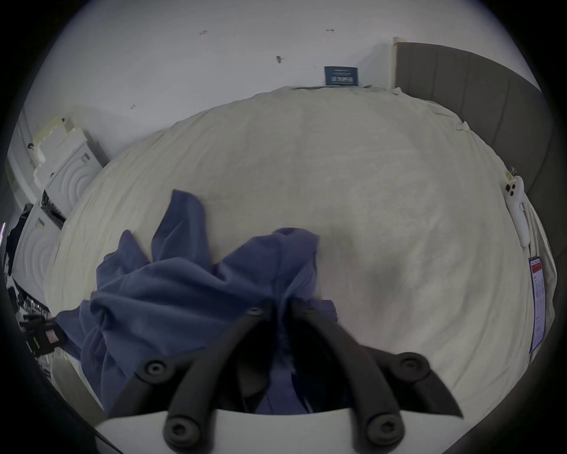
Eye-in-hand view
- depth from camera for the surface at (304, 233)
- The surface at (304, 233) sits about 15 cm away.
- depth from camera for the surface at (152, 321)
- The surface at (152, 321) sits about 11 cm away.
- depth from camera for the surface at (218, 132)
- The surface at (218, 132) sits about 35 cm away.
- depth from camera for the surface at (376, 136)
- The surface at (376, 136) sits about 23 cm away.
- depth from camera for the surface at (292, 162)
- The surface at (292, 162) sits about 22 cm away.
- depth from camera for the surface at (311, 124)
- The surface at (311, 124) sits about 28 cm away.
